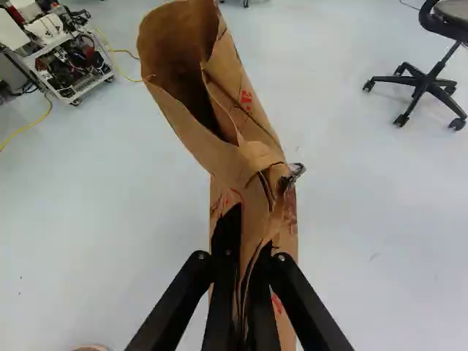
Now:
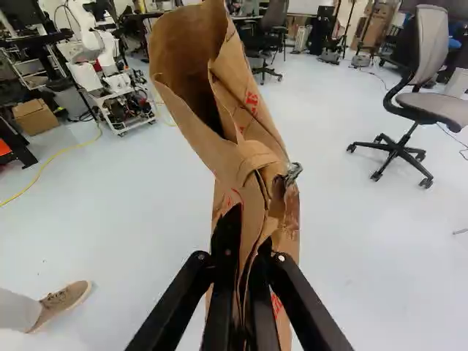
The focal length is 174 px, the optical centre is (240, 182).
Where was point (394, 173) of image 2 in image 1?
[420, 114]
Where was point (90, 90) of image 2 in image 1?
[15, 48]
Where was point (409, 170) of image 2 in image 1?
[438, 108]
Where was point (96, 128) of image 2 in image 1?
[43, 100]
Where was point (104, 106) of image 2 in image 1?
[40, 68]
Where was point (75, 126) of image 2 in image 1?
[19, 101]
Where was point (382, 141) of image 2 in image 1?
[405, 73]
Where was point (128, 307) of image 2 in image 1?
[127, 319]
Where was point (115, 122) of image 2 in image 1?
[62, 88]
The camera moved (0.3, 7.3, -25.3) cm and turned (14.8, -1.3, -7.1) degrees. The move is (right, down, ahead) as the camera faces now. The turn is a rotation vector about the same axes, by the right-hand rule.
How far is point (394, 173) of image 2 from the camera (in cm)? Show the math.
Match in image 1: (420, 114)
Lens distortion: too large to triangulate
Estimated depth ≈ 147.4 cm
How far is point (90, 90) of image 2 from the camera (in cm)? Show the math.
Match in image 1: (15, 48)
Lens distortion: too large to triangulate
Estimated depth ≈ 140.9 cm
